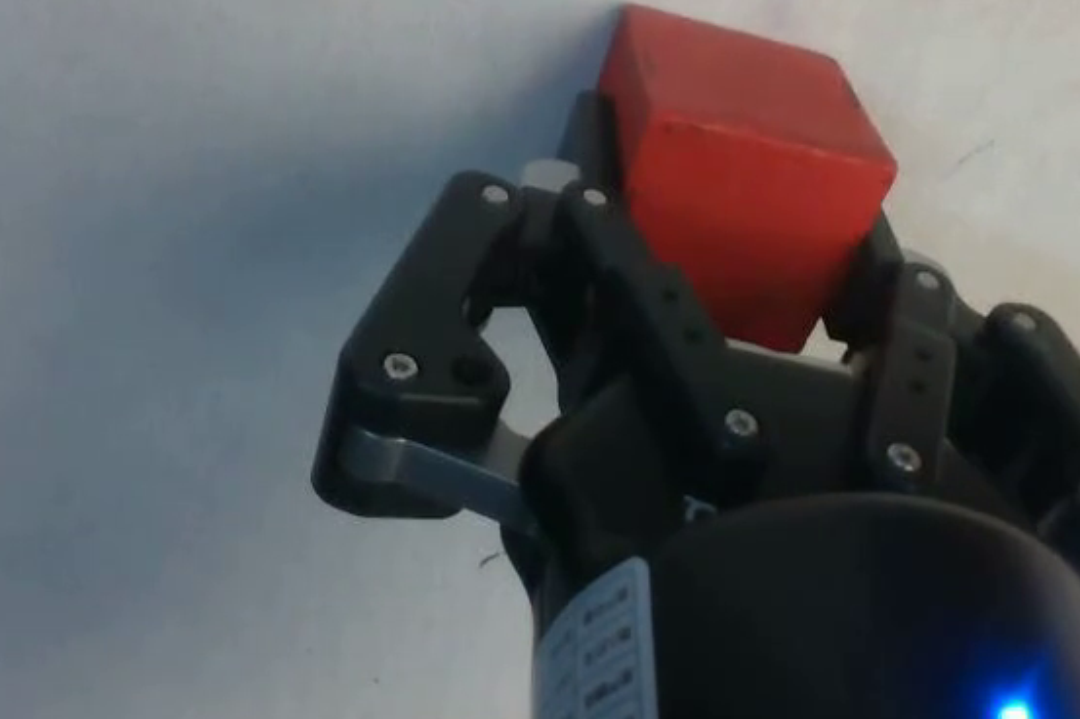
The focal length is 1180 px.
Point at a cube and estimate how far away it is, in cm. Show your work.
Pixel: (745, 188)
Edges: (617, 149), (874, 224)
Size in pixels = sqrt((874 - 617)^2 + (224 - 149)^2) = 268 px
True size ≈ 5.0 cm
Depth = focal length * true size / size in pixels = 1180 * 5.0 / 268 = 22.0 cm
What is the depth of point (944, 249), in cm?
30.7
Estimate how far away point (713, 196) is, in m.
0.219
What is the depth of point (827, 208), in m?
0.221
